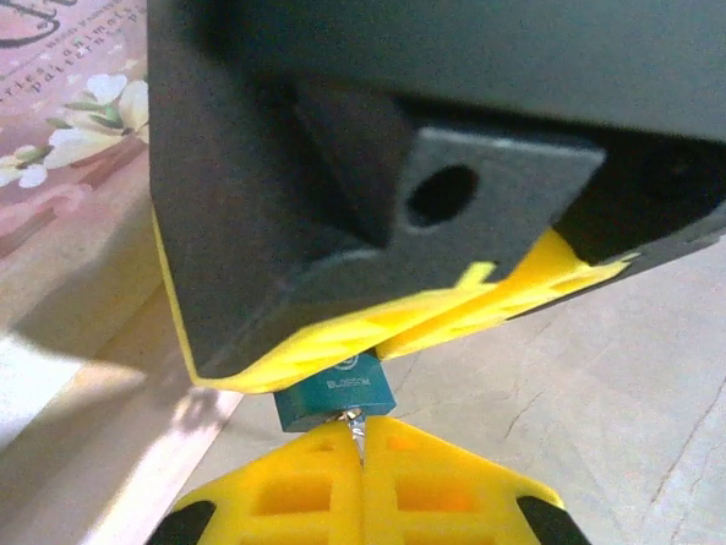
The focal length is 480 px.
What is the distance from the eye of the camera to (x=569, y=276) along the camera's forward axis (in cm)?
6.0

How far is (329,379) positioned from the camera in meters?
0.095

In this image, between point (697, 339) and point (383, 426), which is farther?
point (697, 339)

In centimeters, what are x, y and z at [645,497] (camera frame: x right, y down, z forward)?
(7.3, 5.8, 12.4)

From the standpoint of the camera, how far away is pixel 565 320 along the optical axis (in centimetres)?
15.4

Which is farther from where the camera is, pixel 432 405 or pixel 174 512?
pixel 432 405

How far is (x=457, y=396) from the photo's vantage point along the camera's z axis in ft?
0.465

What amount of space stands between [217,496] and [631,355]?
0.130m

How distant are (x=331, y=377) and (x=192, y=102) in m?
0.063

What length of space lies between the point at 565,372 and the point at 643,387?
2.2cm

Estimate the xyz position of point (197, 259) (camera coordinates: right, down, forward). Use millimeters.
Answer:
(-17, -1, 49)

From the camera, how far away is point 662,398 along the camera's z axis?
13.8 cm

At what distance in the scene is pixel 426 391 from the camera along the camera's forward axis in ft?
0.470

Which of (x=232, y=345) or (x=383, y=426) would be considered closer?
(x=232, y=345)

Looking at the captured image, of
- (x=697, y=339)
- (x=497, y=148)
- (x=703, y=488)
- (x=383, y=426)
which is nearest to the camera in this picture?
(x=497, y=148)

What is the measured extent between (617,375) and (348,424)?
9.6cm

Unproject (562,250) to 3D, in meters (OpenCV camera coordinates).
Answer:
(0.025, -0.003, 0.061)

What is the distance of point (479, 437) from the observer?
0.135 m

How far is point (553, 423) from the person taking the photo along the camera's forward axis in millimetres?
136

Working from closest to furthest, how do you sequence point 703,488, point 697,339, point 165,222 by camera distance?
point 165,222 → point 703,488 → point 697,339

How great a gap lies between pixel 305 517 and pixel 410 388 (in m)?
0.086

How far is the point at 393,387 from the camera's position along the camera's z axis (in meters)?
0.144

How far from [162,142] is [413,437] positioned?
0.198 ft
